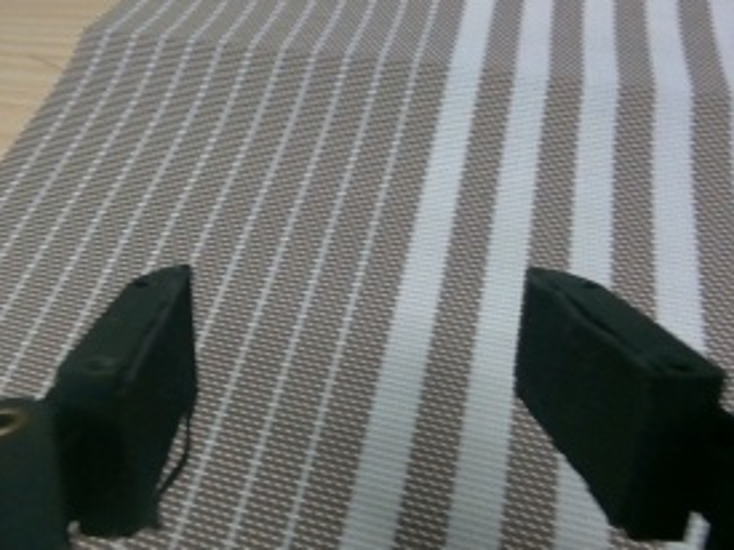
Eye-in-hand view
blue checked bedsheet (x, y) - Not in view.
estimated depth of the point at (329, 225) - 180 mm.
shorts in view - False.
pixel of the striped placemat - (489, 148)
